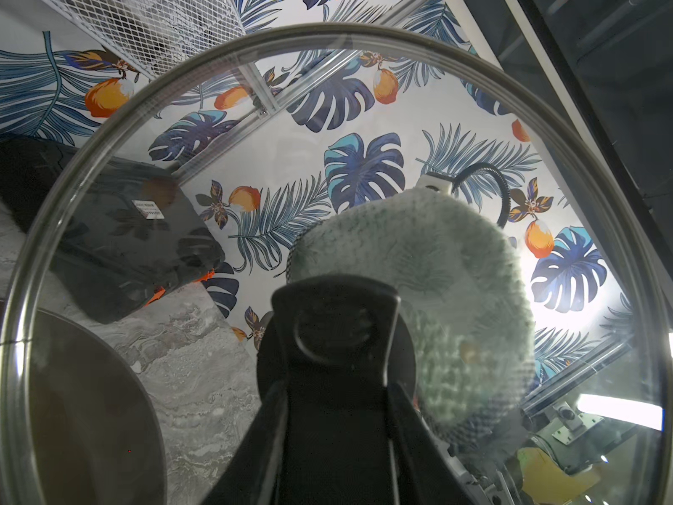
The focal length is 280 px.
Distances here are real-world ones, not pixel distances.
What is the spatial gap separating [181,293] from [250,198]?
287 mm

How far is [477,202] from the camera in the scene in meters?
0.743

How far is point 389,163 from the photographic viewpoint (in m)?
0.753

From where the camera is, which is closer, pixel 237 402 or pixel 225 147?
pixel 237 402

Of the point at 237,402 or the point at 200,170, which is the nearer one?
the point at 237,402

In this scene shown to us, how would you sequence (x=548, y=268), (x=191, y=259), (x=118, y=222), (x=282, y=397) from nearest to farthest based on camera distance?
(x=282, y=397) < (x=118, y=222) < (x=191, y=259) < (x=548, y=268)

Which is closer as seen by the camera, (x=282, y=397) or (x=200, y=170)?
(x=282, y=397)

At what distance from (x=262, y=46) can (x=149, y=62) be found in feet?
0.652

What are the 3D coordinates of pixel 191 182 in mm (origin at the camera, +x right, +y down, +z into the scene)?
(-402, -183, 779)

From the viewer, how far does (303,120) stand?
75.6 centimetres

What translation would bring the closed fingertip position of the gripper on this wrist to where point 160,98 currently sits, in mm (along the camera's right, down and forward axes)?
(-93, -121, 47)

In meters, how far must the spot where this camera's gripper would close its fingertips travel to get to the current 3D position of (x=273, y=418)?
0.026

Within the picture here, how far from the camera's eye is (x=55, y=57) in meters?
0.353

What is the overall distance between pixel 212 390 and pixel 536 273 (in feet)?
2.706

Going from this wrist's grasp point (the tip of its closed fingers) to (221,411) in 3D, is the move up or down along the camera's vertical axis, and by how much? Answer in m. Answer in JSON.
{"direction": "down", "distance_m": 0.243}

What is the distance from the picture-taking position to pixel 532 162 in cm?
72.6

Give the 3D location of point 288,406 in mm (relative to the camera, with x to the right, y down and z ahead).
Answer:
(-14, 43, 86)

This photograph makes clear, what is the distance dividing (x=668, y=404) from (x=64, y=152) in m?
0.702

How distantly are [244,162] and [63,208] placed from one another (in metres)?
0.680

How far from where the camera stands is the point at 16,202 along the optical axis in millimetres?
402

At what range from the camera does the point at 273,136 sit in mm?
764

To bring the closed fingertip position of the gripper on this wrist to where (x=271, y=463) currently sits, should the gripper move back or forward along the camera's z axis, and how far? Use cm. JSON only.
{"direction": "back", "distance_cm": 2.5}

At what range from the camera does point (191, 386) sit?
532 mm

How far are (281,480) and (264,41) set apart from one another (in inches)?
7.00

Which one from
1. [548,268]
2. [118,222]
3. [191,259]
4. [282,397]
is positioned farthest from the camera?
[548,268]

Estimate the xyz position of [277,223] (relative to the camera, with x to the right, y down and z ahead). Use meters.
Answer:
(-0.164, -0.079, 0.787)

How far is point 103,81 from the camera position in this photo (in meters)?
0.420
